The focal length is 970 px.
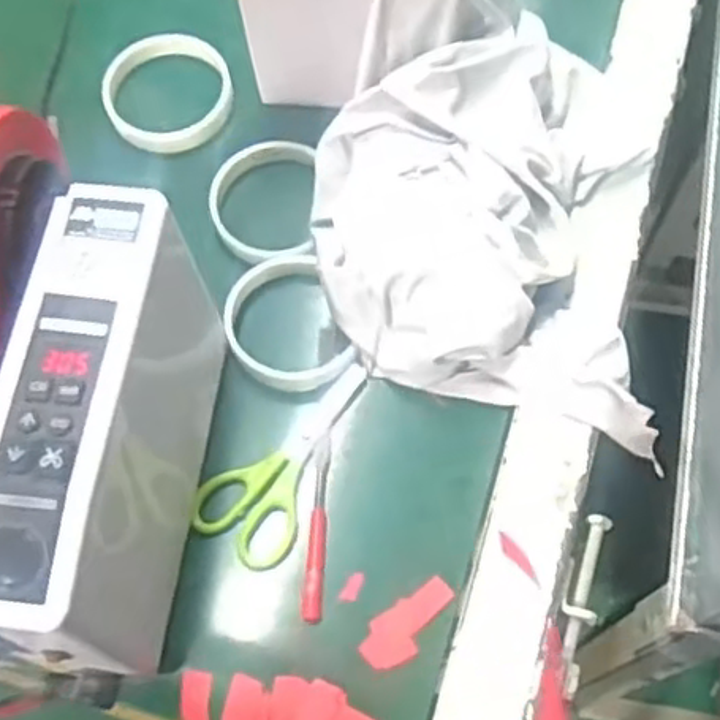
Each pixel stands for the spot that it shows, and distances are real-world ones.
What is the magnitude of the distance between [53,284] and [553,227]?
0.289m

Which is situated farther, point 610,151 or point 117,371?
point 610,151

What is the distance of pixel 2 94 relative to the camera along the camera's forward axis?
2.196ft

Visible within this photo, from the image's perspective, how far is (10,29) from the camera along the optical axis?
0.706m

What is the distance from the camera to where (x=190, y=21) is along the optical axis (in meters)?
0.701

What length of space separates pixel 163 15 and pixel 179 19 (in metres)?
0.014

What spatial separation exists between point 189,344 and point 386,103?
18.3 cm

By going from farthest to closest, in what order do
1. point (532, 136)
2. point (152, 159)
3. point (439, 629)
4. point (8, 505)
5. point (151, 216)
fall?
point (152, 159) → point (532, 136) → point (439, 629) → point (151, 216) → point (8, 505)

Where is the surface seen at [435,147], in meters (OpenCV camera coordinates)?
(0.044, -0.121, 0.567)

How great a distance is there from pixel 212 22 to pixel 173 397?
294 millimetres

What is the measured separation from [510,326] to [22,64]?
390 millimetres

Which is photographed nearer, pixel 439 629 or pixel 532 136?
pixel 439 629

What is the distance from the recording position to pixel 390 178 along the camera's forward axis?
558 millimetres

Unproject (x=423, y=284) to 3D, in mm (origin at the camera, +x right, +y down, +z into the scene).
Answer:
(36, -41, 539)

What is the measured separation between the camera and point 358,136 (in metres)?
0.595

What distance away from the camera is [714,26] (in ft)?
2.338

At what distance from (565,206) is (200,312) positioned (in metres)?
0.231

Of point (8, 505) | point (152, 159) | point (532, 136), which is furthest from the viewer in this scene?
point (152, 159)

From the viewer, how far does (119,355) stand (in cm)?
43.9

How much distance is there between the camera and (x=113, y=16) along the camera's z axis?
710 millimetres

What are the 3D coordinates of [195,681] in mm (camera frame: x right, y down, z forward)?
(-89, 174, 516)

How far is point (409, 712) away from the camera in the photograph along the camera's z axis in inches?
19.58

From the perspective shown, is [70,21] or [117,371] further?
[70,21]
